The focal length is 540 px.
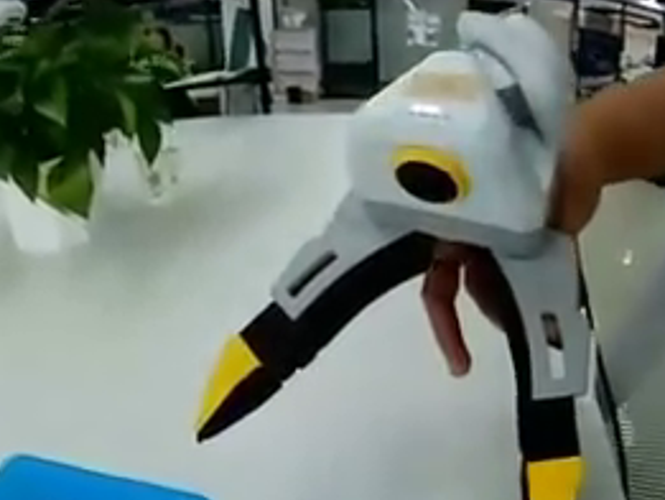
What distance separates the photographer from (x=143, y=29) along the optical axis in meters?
0.61

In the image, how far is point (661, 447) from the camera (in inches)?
12.84

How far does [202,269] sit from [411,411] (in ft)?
1.02

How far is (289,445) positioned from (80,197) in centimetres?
40.6

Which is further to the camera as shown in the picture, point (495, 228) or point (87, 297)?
point (87, 297)

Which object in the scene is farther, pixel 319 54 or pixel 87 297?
pixel 319 54

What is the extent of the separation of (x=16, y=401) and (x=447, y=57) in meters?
0.38

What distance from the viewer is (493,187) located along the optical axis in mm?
176

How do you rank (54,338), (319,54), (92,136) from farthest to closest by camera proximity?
1. (319,54)
2. (92,136)
3. (54,338)

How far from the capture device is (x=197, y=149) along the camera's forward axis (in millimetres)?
1261

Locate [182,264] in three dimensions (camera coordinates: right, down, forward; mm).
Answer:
(-168, 13, 594)

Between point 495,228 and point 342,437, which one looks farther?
point 342,437

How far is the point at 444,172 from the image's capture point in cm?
17.6

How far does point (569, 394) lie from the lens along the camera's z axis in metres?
0.18

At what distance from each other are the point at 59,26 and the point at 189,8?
18.337 feet

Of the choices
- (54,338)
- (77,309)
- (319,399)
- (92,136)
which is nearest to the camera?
(319,399)

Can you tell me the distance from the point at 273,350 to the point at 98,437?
0.583ft

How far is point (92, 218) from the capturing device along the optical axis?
776 mm

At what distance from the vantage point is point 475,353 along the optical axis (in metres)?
0.42

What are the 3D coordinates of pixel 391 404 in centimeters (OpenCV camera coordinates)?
(4.2, 10.5, 36.2)

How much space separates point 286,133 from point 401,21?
5.21 meters

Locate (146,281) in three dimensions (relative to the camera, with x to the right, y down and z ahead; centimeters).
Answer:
(-19.7, 3.0, 55.0)

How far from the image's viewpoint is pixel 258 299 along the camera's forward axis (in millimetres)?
510
